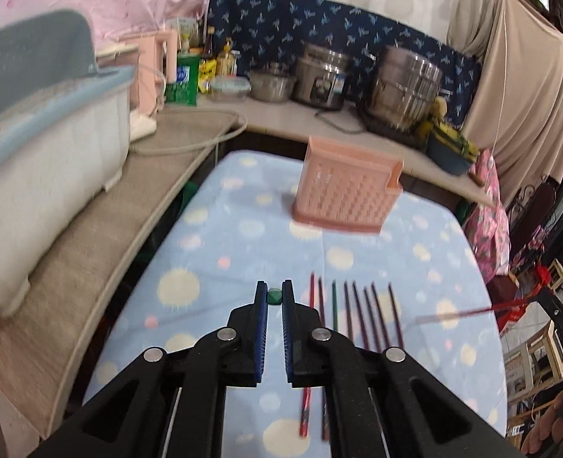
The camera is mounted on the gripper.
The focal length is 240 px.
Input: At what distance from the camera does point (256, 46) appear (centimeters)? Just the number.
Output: 95.2
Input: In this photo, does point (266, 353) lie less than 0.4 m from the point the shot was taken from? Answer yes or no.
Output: Yes
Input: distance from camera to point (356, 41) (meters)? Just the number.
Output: 0.845
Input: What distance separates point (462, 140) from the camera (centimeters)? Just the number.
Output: 66.3
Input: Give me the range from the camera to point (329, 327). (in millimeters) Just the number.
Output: 307
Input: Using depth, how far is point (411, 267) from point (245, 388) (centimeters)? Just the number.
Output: 35.9
